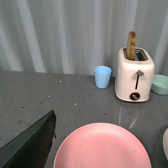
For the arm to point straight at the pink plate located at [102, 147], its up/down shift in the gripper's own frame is 27 cm down.
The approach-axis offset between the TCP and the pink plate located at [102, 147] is 17 cm.
